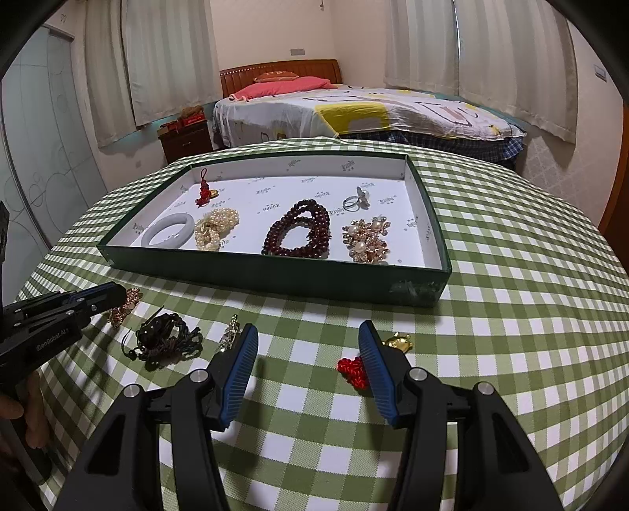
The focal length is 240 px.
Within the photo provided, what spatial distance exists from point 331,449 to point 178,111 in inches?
102.79

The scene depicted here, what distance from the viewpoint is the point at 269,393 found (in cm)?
11.6

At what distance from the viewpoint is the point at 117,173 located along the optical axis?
1772 millimetres

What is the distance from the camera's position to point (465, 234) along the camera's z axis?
19.5 cm

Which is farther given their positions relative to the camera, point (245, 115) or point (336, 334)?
point (245, 115)

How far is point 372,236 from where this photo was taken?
178mm

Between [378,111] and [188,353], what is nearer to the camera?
[188,353]

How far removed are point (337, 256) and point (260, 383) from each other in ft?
0.362

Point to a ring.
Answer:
[355, 199]

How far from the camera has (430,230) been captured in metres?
0.165

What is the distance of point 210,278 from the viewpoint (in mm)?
173

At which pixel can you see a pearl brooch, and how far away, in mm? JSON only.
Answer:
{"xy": [366, 234], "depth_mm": 181}

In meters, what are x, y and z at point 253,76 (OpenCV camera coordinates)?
(-0.540, -1.979, 1.824)

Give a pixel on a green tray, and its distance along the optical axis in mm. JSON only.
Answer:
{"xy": [274, 281], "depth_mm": 156}

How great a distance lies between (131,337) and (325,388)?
0.151 meters

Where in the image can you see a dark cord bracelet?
[167,340]

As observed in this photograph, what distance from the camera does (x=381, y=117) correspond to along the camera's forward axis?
0.538m

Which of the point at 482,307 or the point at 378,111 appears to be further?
the point at 378,111

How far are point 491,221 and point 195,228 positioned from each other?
1.030 ft

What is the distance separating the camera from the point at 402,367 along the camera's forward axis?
0.081 metres

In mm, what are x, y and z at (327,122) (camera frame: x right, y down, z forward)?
(50, -356, 502)
